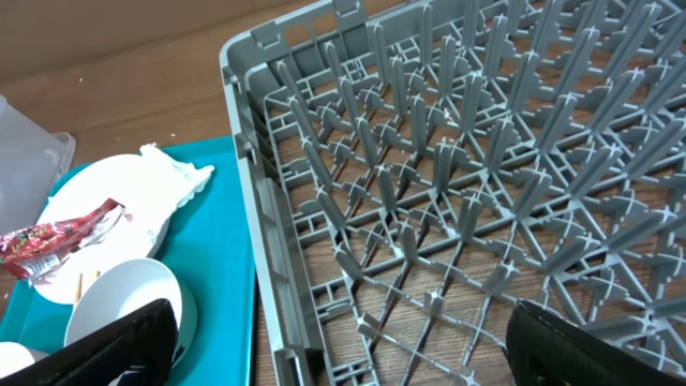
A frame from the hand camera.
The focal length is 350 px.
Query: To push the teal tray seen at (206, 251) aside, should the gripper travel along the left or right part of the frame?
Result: left
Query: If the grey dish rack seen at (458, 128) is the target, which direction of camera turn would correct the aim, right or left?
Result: right
